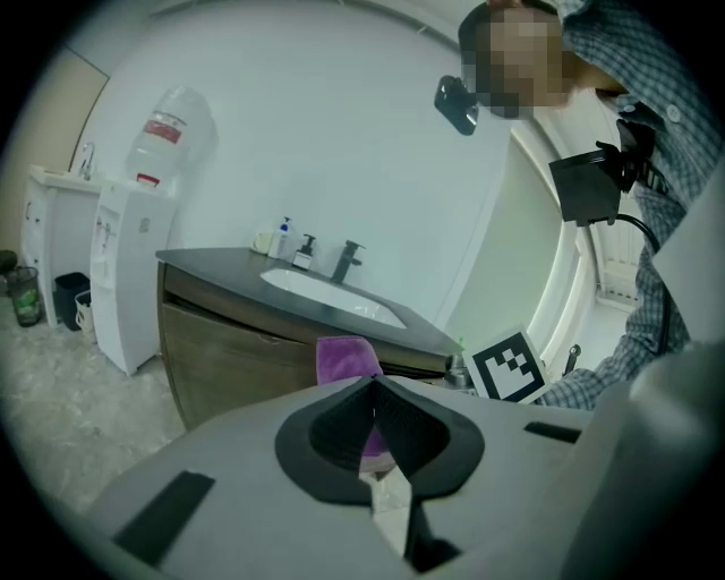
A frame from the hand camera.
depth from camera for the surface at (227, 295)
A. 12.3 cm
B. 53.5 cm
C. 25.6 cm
C. 25.6 cm
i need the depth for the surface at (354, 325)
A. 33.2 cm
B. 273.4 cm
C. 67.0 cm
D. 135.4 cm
A. 33.2 cm
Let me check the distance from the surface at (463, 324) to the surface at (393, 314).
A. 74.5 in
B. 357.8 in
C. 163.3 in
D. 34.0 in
D. 34.0 in
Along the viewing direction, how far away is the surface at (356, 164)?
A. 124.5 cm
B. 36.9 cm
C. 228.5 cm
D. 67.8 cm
D. 67.8 cm
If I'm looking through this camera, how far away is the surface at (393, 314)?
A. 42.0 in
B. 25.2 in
B. 25.2 in
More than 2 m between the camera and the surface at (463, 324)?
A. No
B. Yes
A. No
